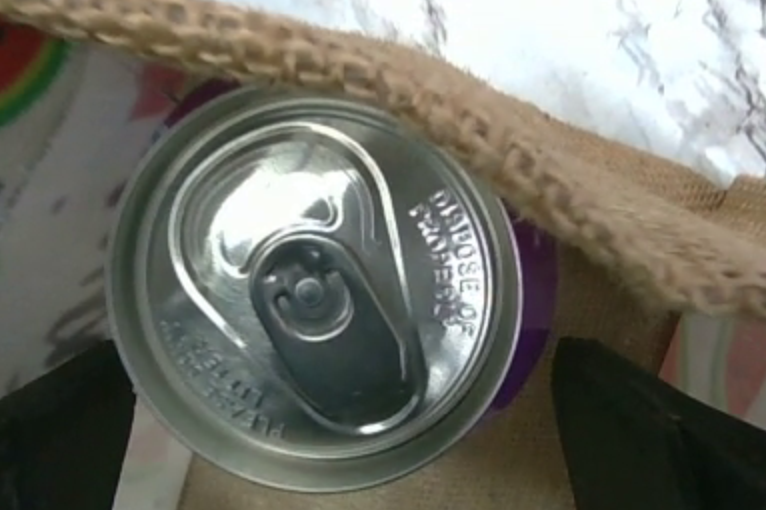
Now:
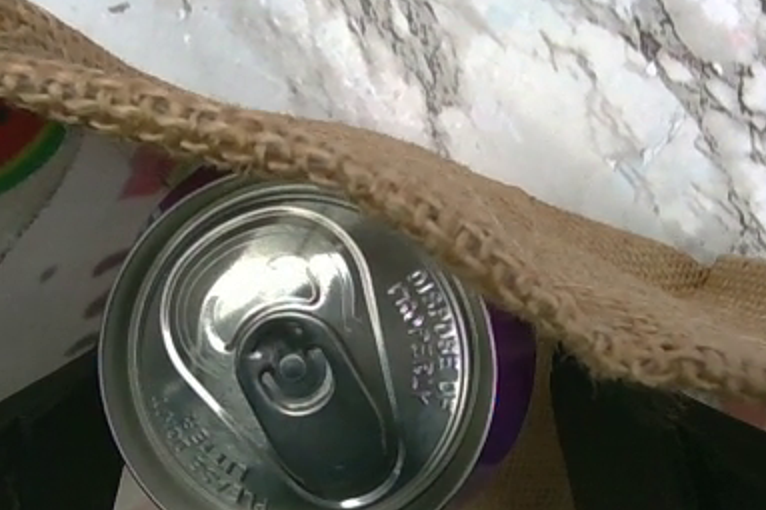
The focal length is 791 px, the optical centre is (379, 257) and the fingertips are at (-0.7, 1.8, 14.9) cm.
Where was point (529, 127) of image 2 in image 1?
[529, 2]
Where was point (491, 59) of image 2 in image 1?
out of view
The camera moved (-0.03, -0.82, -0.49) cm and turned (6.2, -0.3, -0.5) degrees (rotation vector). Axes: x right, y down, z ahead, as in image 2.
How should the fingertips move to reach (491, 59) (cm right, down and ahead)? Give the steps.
In image 1: out of view, so can't triangulate
Depth by eye ≈ 21.6 cm
Right of the camera = (x − centre x) × depth ÷ focal length = (491 − 379) × 21.6 ÷ 791 = 3.1 cm
Down from the camera = (y − centre y) × depth ÷ focal length = (59 − 257) × 21.6 ÷ 791 = -5.4 cm
Offset = (right, down, depth) − fingertips = (3.1, -5.4, 21.6) − (-0.7, 1.8, 14.9) = (3.8, -7.2, 6.7) cm
Would the fingertips close on that exact spot? no
